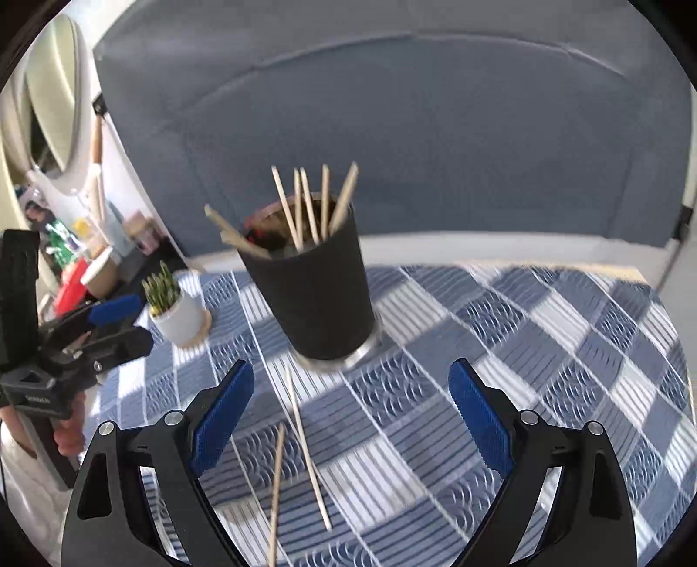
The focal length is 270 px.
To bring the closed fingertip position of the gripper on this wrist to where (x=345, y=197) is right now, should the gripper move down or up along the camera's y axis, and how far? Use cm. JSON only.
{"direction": "up", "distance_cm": 11.4}

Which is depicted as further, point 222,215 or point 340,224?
point 222,215

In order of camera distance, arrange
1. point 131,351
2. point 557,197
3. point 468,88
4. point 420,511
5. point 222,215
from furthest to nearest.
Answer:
point 222,215, point 557,197, point 468,88, point 420,511, point 131,351

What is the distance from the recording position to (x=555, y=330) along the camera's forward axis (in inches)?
9.82

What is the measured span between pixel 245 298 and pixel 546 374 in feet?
1.41

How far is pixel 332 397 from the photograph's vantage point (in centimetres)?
26.8

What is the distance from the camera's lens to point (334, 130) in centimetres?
31.7

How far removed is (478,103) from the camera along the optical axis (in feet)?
0.81

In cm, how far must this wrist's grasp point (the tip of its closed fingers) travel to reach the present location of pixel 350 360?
16.6

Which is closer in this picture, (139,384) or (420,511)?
(420,511)

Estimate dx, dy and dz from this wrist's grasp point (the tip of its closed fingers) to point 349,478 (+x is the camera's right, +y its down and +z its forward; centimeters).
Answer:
(0.1, 13.5, 7.4)

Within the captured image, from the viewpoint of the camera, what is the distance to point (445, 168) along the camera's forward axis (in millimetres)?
327

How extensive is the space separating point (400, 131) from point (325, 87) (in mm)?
115

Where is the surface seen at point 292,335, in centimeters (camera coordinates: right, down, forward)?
(-5.5, 4.4, 26.6)

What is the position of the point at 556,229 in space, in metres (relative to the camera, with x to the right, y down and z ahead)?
(0.351, -0.104, 0.342)

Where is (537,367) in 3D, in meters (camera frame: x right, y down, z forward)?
(0.207, 0.082, 0.230)

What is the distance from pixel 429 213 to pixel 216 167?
36.1 centimetres

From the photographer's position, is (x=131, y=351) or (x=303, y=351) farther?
(x=303, y=351)

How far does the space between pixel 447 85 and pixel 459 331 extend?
30.3 cm

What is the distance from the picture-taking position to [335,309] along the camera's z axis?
23.6cm

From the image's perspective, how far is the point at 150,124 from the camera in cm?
32.1

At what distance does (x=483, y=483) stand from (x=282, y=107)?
489mm

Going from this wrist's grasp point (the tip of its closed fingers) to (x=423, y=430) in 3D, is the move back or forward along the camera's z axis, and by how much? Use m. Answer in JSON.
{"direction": "forward", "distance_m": 0.094}

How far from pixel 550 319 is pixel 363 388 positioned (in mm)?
245

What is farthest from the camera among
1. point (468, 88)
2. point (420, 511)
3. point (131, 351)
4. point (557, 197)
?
point (557, 197)

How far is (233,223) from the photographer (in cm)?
47.1

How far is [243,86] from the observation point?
27.5 centimetres
